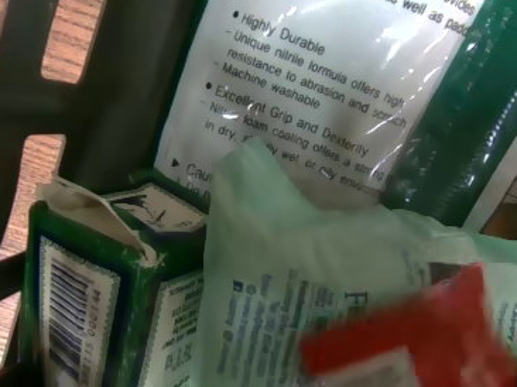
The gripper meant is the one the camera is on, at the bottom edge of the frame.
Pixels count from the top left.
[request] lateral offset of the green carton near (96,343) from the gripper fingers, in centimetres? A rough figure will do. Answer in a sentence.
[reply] The lateral offset of the green carton near (96,343) from the gripper fingertips is 3 cm left.
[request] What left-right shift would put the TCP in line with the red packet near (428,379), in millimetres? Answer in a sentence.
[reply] Laterally, the red packet near (428,379) lies away from the gripper tips by 24 mm right.
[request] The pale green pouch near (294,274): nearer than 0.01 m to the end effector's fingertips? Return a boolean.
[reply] false
